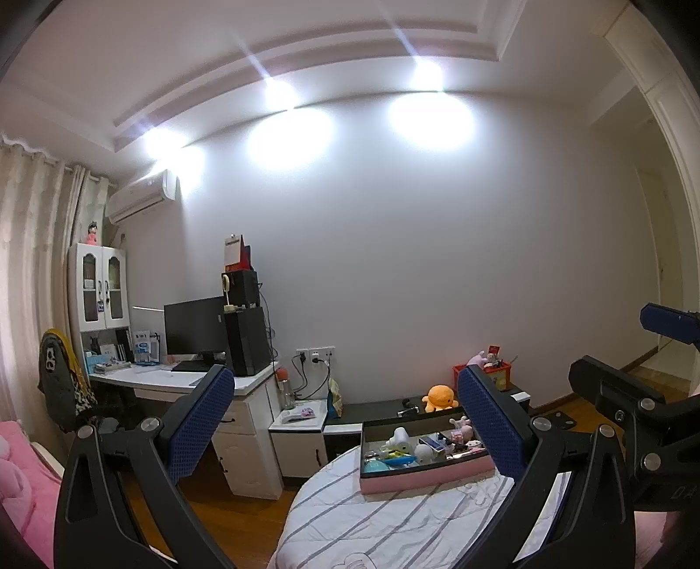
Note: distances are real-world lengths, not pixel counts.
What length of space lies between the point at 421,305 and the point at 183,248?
1.736m

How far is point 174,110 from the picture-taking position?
1.367 metres

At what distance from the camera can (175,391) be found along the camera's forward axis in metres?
1.147

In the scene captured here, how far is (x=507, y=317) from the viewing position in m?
1.517

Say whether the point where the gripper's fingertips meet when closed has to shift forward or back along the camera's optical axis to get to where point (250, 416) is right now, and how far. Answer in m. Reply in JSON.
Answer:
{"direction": "forward", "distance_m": 0.988}

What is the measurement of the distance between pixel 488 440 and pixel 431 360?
1609mm

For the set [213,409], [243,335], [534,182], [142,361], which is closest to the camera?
[213,409]

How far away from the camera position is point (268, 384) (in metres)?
1.411

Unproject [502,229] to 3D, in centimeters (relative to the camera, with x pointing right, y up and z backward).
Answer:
(105.4, 39.3, -153.7)

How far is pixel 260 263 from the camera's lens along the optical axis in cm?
168.5

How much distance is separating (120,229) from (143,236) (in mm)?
405

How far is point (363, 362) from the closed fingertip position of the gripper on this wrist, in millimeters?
1533

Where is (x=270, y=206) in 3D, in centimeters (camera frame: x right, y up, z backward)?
(-48.7, 54.5, -169.1)

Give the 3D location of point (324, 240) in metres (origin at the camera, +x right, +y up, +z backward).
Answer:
(-0.117, 0.298, -1.647)

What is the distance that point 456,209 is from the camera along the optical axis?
1571 mm

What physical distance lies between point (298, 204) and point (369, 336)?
951 millimetres

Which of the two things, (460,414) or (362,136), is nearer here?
(460,414)

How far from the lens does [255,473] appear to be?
3.663ft

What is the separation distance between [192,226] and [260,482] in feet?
5.818

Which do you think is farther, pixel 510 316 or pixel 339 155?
pixel 339 155

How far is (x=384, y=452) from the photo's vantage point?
512mm

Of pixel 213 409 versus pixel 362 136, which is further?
pixel 362 136

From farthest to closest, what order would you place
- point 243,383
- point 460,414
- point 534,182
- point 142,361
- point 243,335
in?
1. point 142,361
2. point 534,182
3. point 243,335
4. point 243,383
5. point 460,414

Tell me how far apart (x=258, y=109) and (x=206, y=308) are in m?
1.496

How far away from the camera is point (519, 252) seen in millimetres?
1519

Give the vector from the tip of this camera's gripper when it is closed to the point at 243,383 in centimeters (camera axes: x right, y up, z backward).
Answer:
(-49.1, -43.0, -106.7)

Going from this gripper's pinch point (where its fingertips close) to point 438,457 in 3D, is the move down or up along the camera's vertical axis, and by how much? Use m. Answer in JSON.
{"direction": "down", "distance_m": 0.308}
